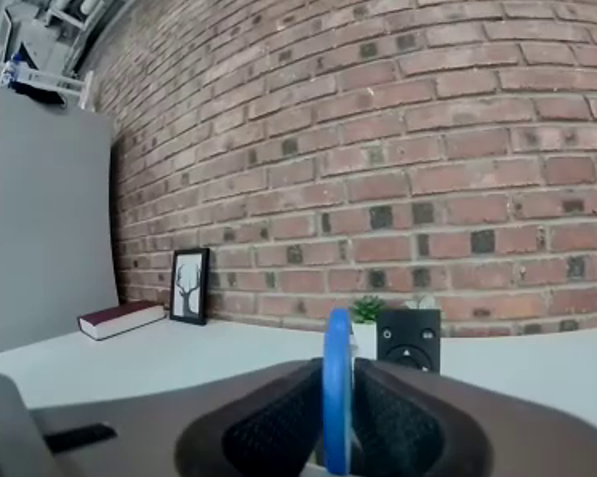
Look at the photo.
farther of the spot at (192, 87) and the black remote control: The spot at (192, 87).
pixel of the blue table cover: No blue table cover in this image.
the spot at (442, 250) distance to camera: 37.8 cm.
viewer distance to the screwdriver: Not found.
